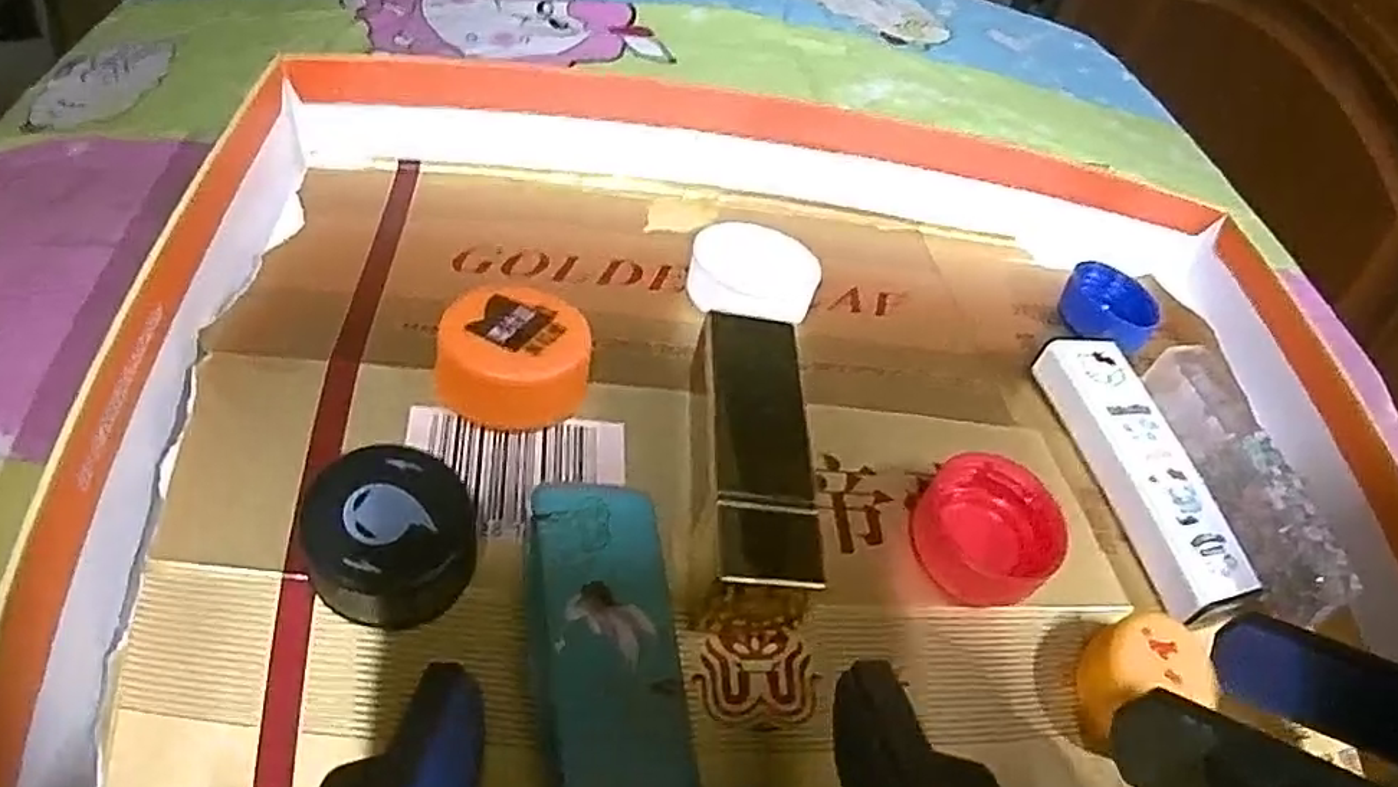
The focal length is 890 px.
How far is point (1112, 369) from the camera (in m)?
0.20
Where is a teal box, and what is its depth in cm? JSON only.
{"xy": [626, 731], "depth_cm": 12.2}
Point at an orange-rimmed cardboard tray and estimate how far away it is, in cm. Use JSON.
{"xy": [158, 371], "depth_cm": 14.7}
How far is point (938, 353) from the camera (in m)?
0.21
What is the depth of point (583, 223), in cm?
22.0
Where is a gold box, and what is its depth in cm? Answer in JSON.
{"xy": [755, 458], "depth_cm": 14.9}
